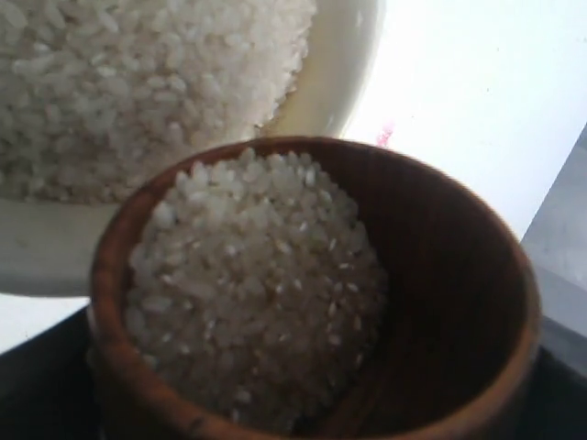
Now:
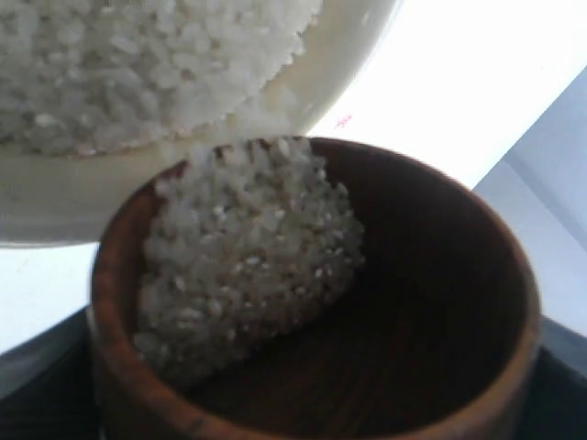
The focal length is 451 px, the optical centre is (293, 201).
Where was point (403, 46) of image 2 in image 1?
[424, 52]
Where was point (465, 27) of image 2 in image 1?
[486, 19]
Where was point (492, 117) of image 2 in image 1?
[551, 102]
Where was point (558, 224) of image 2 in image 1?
out of view
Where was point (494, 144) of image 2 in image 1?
[564, 129]
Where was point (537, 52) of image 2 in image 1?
[577, 25]
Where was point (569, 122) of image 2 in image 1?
out of view
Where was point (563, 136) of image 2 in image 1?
out of view
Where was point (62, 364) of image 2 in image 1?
on the gripper
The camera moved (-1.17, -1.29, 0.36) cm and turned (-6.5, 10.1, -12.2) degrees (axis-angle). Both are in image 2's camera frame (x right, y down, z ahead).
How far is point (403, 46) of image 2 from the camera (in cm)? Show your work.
Match in image 1: (424, 52)
Lens distortion: small
With the camera's turn undone = (424, 52) rotated by (6.5, -10.1, 12.2) degrees = (379, 24)
Shift in x = 379 − 403 = -24 px
Pixels from centre = 379 − 293 = 86 px
Depth = (focal length × move right − pixels from centre × move ahead) / shift = (451 × (-1.17) − 86 × 0.36) / (-24) = (-527.67 − 30.96) / (-24) = -558.63 / (-24) = 23.3 cm
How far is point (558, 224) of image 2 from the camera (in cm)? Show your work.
Match in image 1: out of view, so can't triangulate
Depth ≈ 63.7 cm
